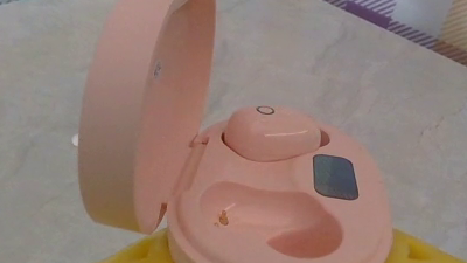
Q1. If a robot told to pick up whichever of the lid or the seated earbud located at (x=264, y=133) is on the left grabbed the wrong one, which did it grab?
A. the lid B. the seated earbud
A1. B

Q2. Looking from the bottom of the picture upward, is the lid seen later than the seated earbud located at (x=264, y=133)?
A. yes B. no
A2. A

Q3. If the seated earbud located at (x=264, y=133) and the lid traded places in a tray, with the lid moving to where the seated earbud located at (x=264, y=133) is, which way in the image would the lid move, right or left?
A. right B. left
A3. A

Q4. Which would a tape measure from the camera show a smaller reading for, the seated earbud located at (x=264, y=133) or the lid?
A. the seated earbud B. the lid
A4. B

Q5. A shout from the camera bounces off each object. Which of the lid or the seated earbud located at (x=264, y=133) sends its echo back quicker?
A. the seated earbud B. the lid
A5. B

